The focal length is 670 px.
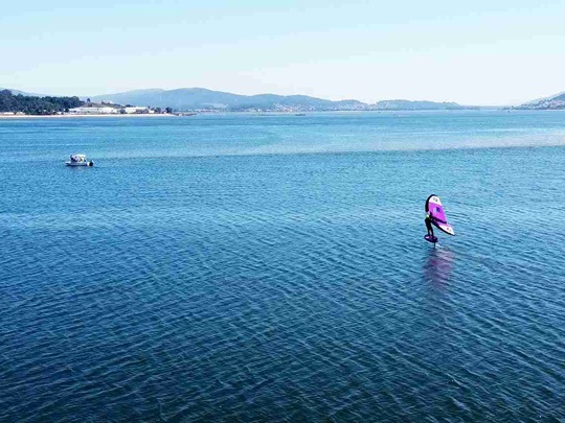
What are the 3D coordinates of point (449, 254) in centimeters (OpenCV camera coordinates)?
(1507, 388, 6006)

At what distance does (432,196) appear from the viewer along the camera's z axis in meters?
68.2

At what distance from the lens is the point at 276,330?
1663 inches

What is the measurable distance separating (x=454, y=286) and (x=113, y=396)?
27.2 m

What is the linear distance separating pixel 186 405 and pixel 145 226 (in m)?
45.2

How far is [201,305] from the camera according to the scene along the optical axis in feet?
155

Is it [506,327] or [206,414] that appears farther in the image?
[506,327]

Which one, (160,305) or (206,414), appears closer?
(206,414)

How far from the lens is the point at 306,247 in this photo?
209ft

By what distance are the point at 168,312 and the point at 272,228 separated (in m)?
28.6

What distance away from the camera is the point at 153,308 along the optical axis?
46822 millimetres

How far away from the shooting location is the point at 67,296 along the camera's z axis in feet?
165

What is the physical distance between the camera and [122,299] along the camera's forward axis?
161 feet

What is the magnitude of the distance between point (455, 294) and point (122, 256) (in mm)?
30148

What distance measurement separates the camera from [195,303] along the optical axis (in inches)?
1885

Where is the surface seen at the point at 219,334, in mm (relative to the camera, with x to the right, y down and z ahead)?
(-3900, 7634, 41814)

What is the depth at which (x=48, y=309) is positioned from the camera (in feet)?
155

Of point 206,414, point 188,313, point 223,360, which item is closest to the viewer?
point 206,414

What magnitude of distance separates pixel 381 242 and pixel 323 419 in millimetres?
35228

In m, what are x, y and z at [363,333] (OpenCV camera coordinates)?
(5.01, 7.57, 41.36)

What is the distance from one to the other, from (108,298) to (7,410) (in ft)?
55.1

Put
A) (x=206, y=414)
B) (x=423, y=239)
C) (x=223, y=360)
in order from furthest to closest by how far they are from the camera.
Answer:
(x=423, y=239) → (x=223, y=360) → (x=206, y=414)

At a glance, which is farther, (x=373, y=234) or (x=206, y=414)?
(x=373, y=234)
